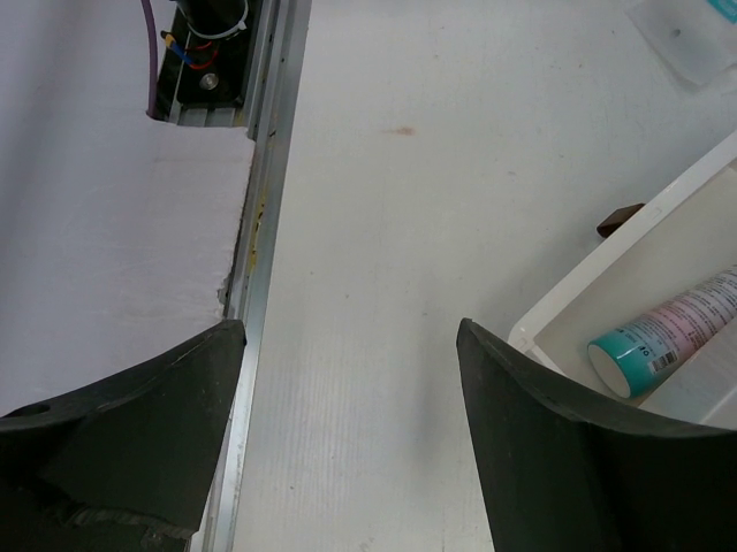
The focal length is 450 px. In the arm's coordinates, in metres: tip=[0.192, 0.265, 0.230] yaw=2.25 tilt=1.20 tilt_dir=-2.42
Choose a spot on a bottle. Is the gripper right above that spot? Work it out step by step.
Bottle: pixel (633, 357)
Where the gripper would land: (390, 388)
Offset right in the picture: about 0.158 m
Offset up in the picture: about 0.015 m
Picture right, in the arm's axes = (cos(yaw), sin(yaw)) = (cos(2.25), sin(2.25)) = (-0.628, 0.778)
Picture up, in the arm's axes = (-sin(yaw), cos(yaw)) = (-0.778, -0.628)
Move = offset right * picture right + offset up * picture up = 0.158 * (-0.628, 0.778) + 0.015 * (-0.778, -0.628) = (-0.111, 0.114) m
New position = tip + move = (0.192, 0.265) + (-0.111, 0.114) = (0.081, 0.379) m
Distance to move = sqrt((-0.111)^2 + 0.114^2) = 0.159 m
Lined up (within 0.02 m)? 0.159 >= 0.02, so no
